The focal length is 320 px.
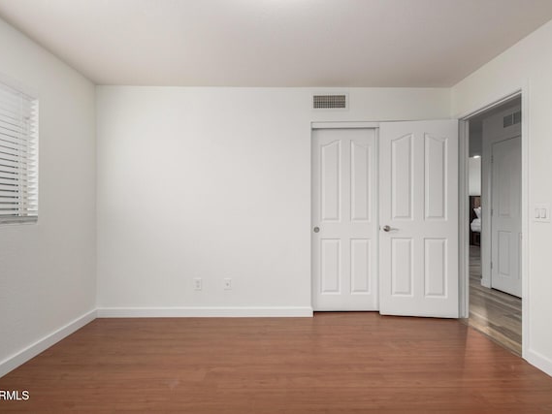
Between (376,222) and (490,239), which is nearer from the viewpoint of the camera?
(376,222)

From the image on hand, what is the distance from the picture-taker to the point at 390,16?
2.32m

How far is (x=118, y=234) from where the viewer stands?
357 cm

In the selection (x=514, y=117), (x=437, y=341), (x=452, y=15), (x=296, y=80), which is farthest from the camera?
(x=514, y=117)

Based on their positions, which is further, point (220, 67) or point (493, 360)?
point (220, 67)

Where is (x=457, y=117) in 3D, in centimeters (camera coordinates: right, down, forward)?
(203, -100, 362)

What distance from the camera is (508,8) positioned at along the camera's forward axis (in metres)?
2.23

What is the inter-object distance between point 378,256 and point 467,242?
96 centimetres

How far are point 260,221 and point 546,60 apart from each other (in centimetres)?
282

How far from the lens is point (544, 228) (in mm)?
2437

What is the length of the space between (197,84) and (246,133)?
2.48 feet

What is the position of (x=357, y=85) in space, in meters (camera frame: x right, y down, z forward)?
(0.92, -1.38, 3.65)

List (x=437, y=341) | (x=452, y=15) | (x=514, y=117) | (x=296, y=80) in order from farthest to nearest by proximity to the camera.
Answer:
(x=514, y=117) → (x=296, y=80) → (x=437, y=341) → (x=452, y=15)

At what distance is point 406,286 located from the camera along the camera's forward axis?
361 cm

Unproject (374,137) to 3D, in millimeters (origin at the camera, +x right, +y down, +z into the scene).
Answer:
(1162, -822, 3784)

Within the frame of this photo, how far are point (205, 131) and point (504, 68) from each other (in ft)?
9.67

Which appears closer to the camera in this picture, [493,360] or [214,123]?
[493,360]

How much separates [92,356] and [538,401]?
322 centimetres

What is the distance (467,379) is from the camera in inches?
90.4

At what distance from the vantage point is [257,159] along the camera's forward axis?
365cm

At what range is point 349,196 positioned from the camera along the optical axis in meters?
3.78

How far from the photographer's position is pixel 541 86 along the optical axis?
248 cm

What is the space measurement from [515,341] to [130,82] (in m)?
4.63
